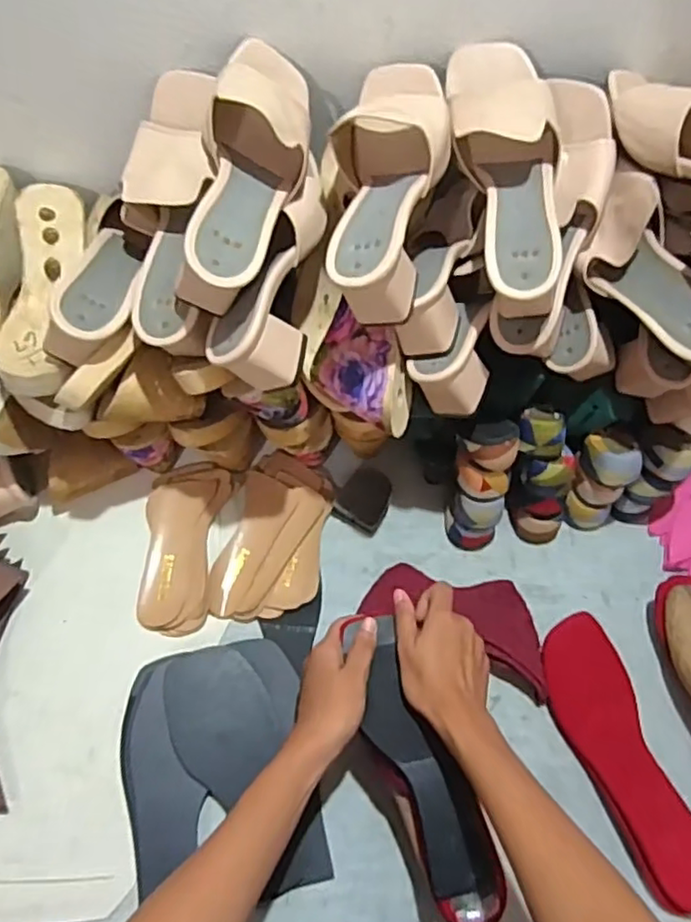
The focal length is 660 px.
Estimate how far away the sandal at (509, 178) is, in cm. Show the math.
Edges: (490, 42), (533, 315)
True size ≈ 23.1 cm
Size in pixels = sqrt((533 - 490)^2 + (315 - 42)^2) = 276 px
Distance from the camera = focal length * true size / size in pixels = 660 * 23.1 / 276 = 55.2 cm
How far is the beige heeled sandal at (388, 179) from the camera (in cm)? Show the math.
Edges: (396, 63), (383, 326)
True size ≈ 21.0 cm
Size in pixels = sqrt((396 - 383)^2 + (326 - 63)^2) = 263 px
Distance from the camera = focal length * true size / size in pixels = 660 * 21.0 / 263 = 52.7 cm
